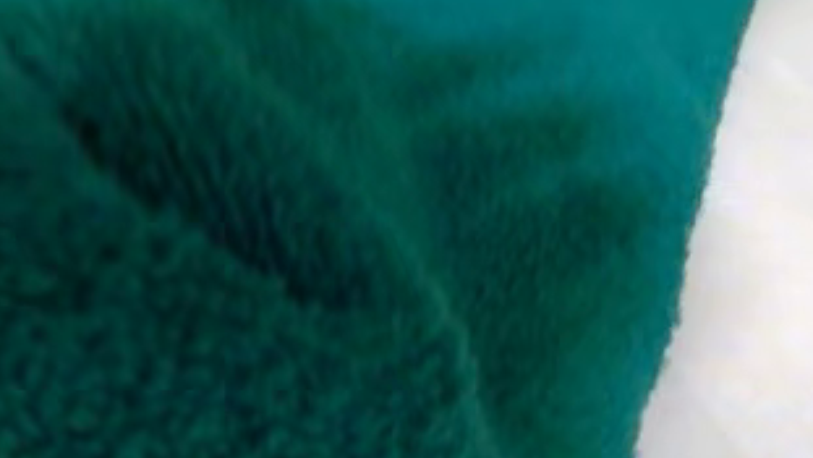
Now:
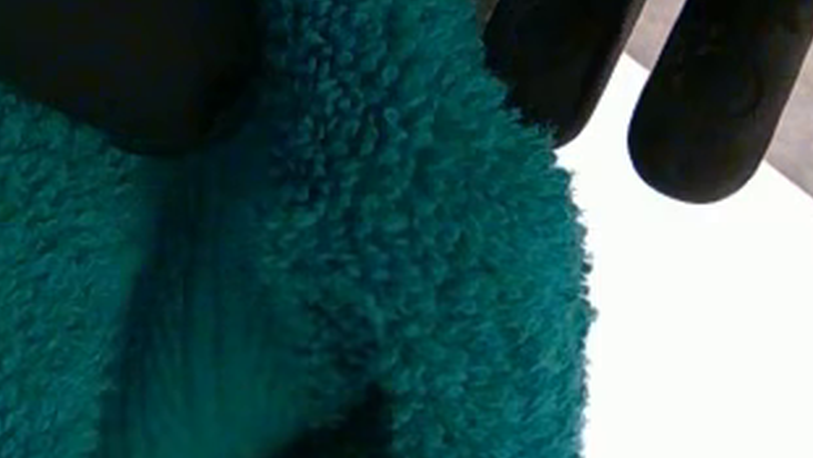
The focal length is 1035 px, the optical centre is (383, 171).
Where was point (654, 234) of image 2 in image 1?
out of view
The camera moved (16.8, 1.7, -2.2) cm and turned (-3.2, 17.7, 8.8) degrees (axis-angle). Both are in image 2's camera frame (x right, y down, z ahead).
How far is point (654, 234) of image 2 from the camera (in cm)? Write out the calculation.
Same point in image 1: out of view, so can't triangulate
Estimated depth ≈ 49.0 cm
